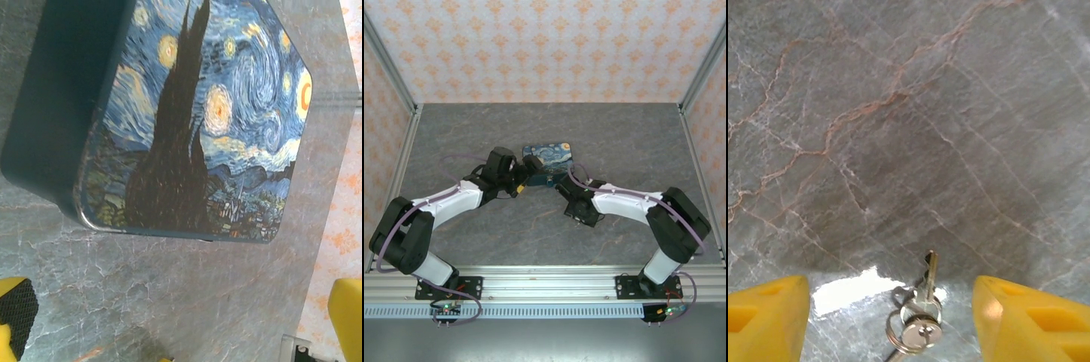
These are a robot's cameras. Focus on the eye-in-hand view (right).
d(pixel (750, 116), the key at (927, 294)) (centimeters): 8.4
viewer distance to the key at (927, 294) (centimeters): 10.3
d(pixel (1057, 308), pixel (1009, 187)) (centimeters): 3.5
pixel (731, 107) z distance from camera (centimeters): 9.0
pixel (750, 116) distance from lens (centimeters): 9.0
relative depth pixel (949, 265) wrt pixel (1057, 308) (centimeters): 2.7
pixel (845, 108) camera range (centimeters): 8.9
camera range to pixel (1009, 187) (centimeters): 9.3
